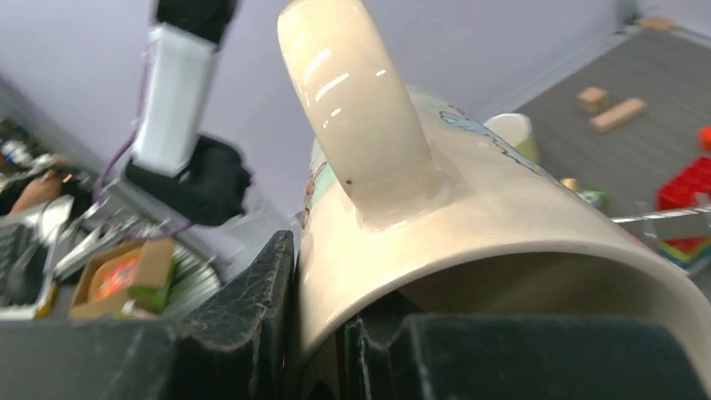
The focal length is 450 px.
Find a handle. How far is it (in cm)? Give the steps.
Location: (354, 96)
Opposite edges: (310, 125), (402, 83)
Size in the image = sqrt((402 - 310)^2 + (125 - 83)^2) = 101 px
Real size ≈ 1.8 cm
Distance from the camera = focal length * real size / size in the image = 450 * 1.8 / 101 = 8.0 cm
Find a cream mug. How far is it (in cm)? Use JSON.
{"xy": [441, 222], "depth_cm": 8.2}
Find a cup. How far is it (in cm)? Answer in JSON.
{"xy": [508, 124], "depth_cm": 71.8}
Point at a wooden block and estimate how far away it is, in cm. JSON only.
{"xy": [629, 109], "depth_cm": 73.5}
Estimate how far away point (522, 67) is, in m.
0.926
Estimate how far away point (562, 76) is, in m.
0.878
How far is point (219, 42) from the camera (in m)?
0.365
